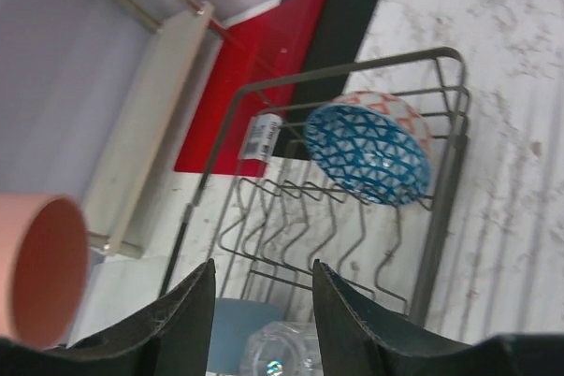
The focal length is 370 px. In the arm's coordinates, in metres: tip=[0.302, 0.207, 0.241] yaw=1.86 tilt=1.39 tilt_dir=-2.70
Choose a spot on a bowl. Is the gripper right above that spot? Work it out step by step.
Bowl: pixel (368, 139)
Where the gripper would land: (437, 338)
Gap right in the image: about -0.010 m
Gap up in the image: about 0.181 m
Image right, in the arm's axes = (cos(yaw), sin(yaw)) = (cos(1.86), sin(1.86)) = (-0.285, 0.958)
Image up, in the arm's axes = (-sin(yaw), cos(yaw)) = (-0.958, -0.285)
Move = gap right * image right + gap up * image up = -0.010 * (-0.285, 0.958) + 0.181 * (-0.958, -0.285) = (-0.171, -0.061) m
Goal = tip + move = (0.302, 0.207) + (-0.171, -0.061) = (0.131, 0.146) m
Distance to move = sqrt((-0.171)^2 + (-0.061)^2) = 0.182 m
Lined up (within 0.02 m)? 0.182 >= 0.02, so no
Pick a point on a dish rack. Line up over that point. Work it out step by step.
Dish rack: pixel (285, 218)
Where the gripper would land: (437, 338)
Gap right in the image: about -0.149 m
Gap up in the image: about 0.160 m
Image right, in the arm's axes = (cos(yaw), sin(yaw)) = (cos(1.86), sin(1.86)) = (-0.285, 0.958)
Image up, in the arm's axes = (-sin(yaw), cos(yaw)) = (-0.958, -0.285)
Move = gap right * image right + gap up * image up = -0.149 * (-0.285, 0.958) + 0.160 * (-0.958, -0.285) = (-0.111, -0.188) m
Goal = tip + move = (0.302, 0.207) + (-0.111, -0.188) = (0.191, 0.019) m
Distance to move = sqrt((-0.111)^2 + (-0.188)^2) = 0.218 m
Lined up before moving (within 0.02 m)? 0.218 >= 0.02, so no
